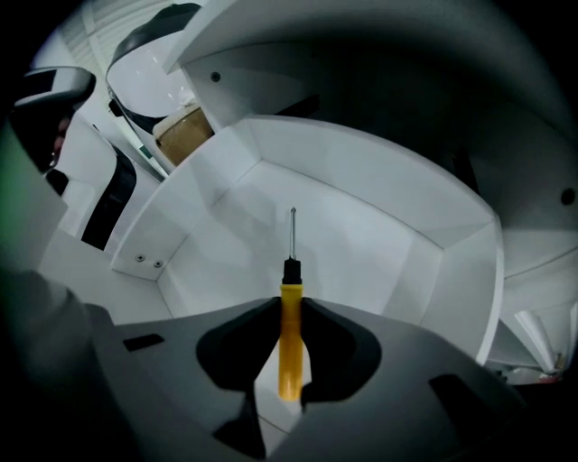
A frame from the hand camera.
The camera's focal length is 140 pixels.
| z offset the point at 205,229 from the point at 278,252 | 2.8 cm |
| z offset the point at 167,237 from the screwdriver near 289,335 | 6.4 cm |
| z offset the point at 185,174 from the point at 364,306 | 2.7 cm |
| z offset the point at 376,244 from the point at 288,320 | 4.5 cm |
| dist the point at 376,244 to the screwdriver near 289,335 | 13.0 cm |
